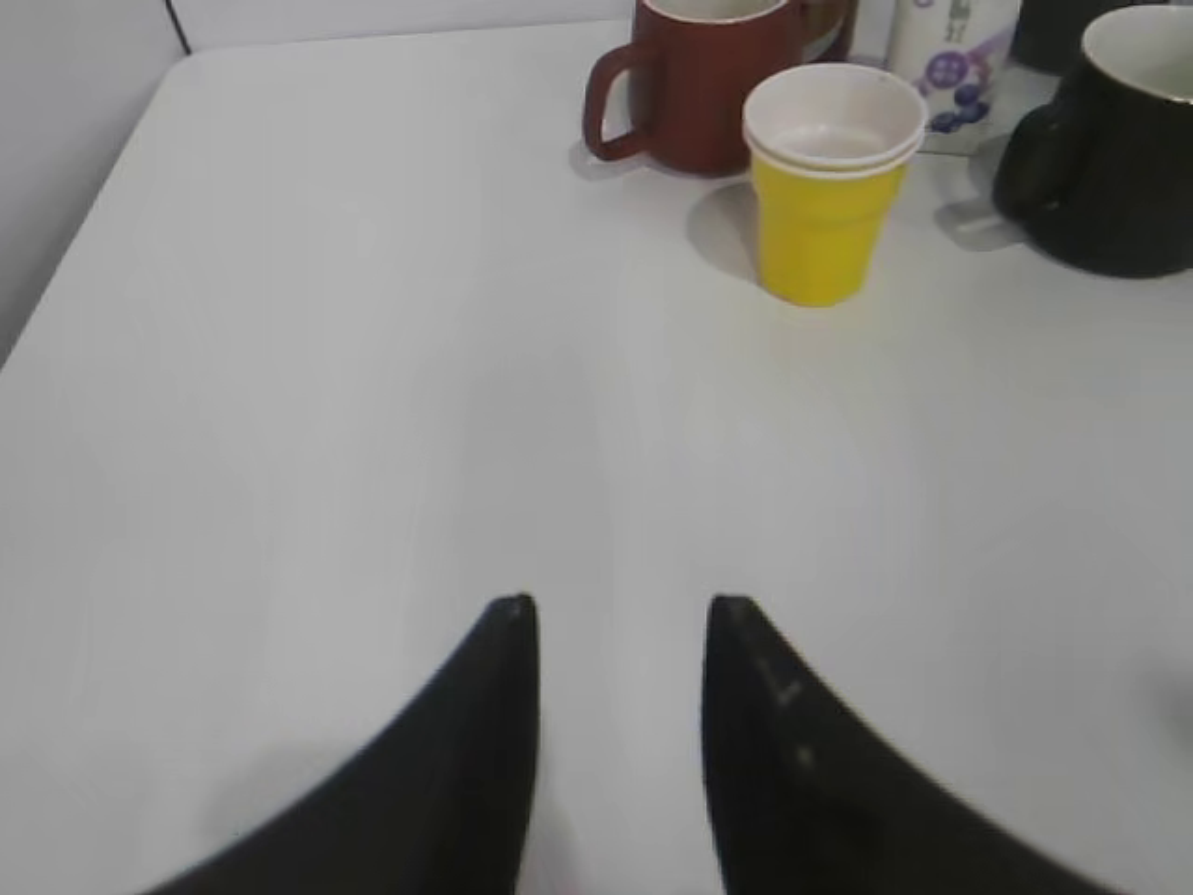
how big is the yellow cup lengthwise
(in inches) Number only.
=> 4.0
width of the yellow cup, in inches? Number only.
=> 2.3
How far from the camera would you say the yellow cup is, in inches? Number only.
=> 14.3
